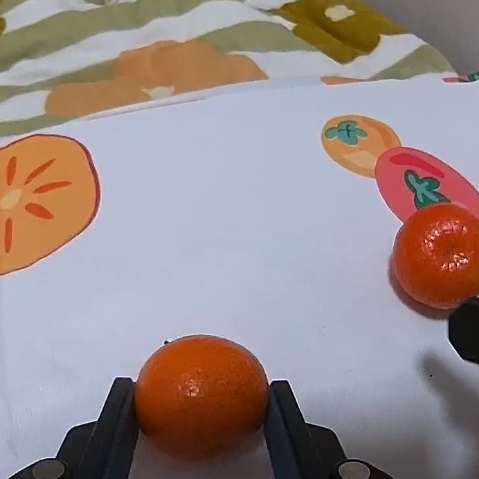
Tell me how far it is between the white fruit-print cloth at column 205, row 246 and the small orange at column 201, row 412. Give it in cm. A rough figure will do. It comes to 8 cm.
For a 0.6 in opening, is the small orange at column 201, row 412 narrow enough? No
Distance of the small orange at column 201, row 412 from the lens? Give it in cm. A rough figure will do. That's 10 cm.
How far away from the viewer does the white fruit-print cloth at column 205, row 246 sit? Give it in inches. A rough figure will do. The white fruit-print cloth at column 205, row 246 sits about 6 in away.
